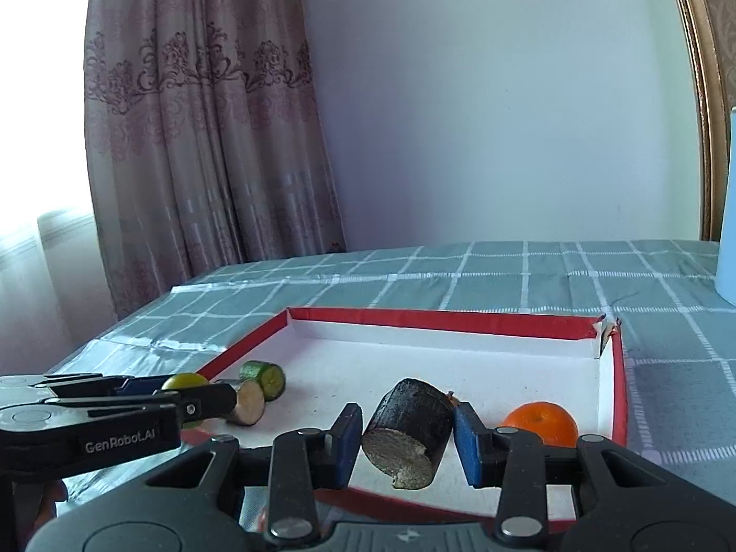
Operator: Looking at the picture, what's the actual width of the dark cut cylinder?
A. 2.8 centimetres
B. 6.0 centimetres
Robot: A
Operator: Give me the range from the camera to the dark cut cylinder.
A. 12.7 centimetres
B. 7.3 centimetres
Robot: A
